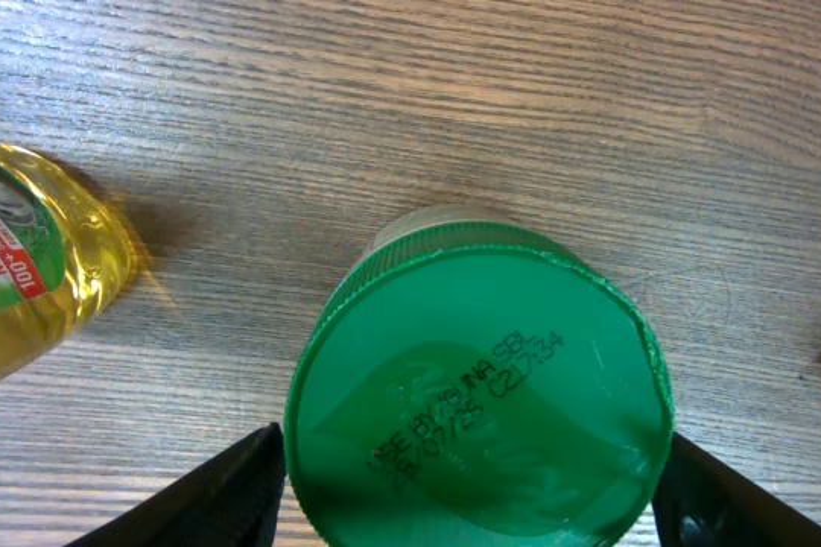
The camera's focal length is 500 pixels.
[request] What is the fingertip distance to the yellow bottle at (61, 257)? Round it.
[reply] The fingertips are 11 centimetres from the yellow bottle at (61, 257).
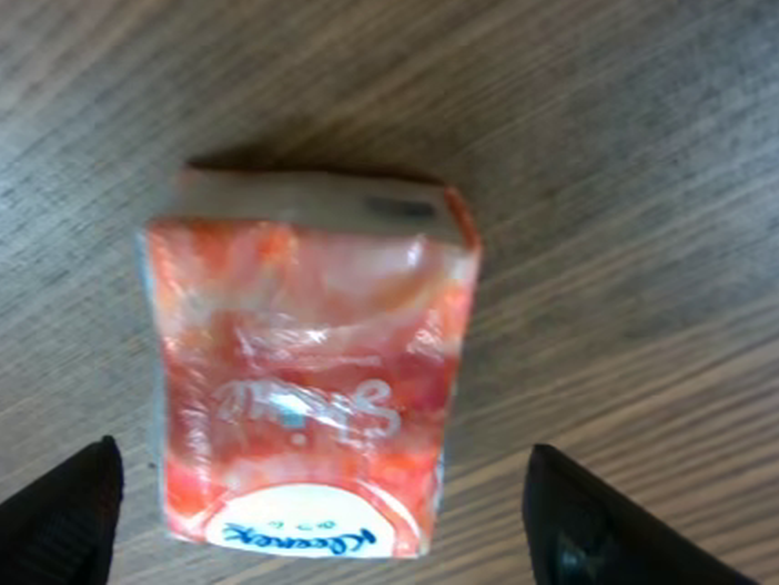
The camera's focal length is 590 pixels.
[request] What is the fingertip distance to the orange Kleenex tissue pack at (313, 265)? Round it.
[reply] The fingertips are 3 centimetres from the orange Kleenex tissue pack at (313, 265).
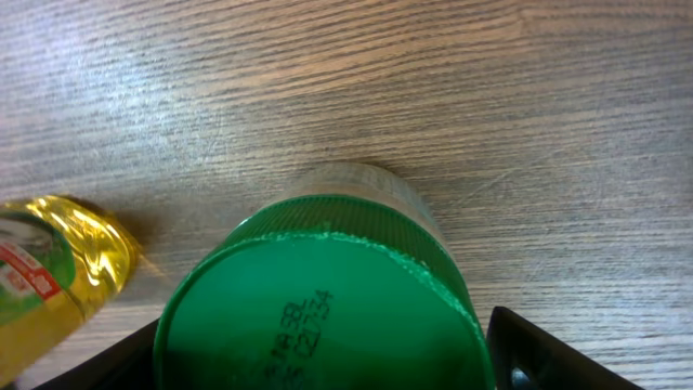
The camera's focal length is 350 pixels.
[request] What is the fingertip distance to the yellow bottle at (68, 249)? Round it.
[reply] The fingertips are 11 centimetres from the yellow bottle at (68, 249).
